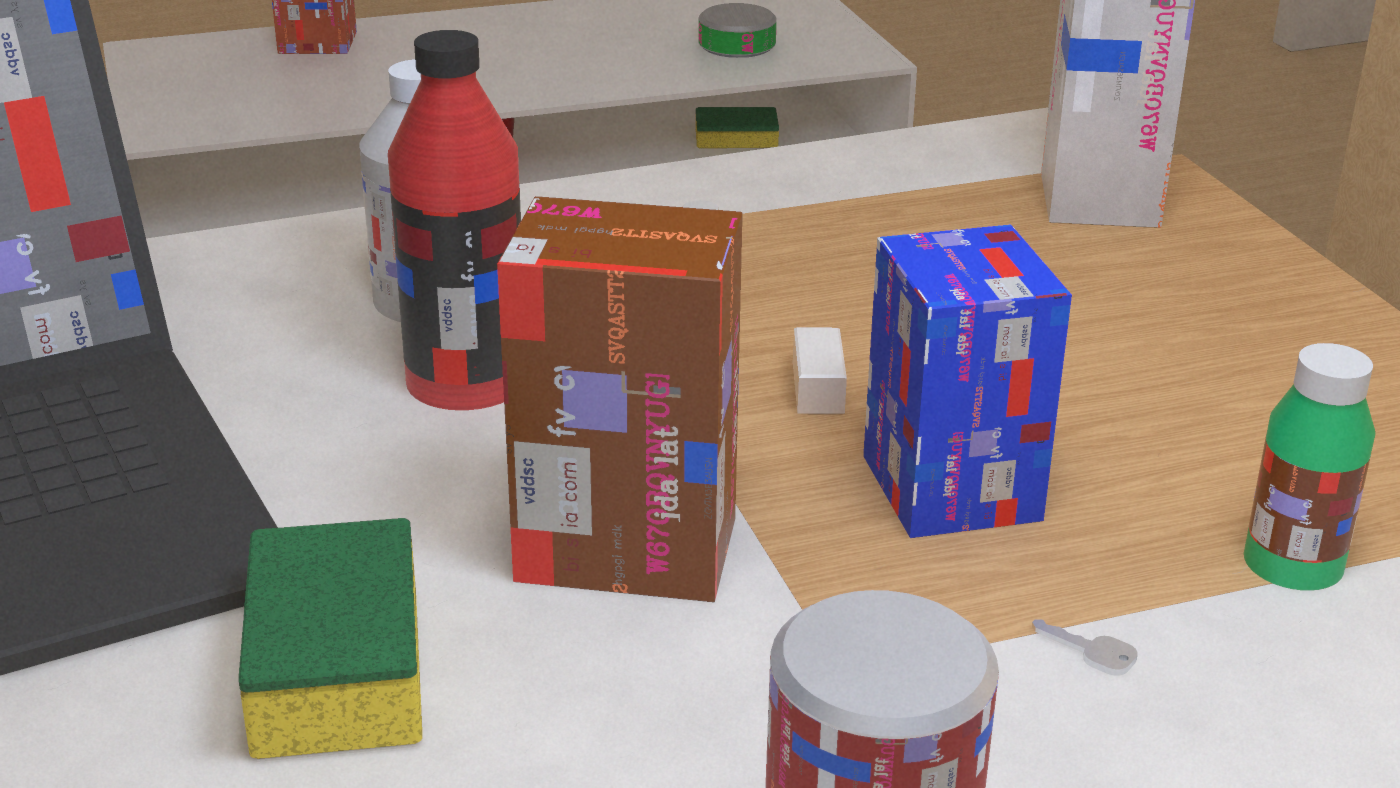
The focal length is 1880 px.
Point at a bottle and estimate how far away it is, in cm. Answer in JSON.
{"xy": [1313, 471], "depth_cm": 79.3}
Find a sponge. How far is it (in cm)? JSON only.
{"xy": [330, 639], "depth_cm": 72.4}
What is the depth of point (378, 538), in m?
0.782
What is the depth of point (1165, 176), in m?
1.121
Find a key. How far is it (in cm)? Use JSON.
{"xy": [1094, 650], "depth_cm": 78.0}
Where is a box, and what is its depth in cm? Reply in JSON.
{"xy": [621, 395], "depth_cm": 76.5}
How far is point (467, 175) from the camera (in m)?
0.884
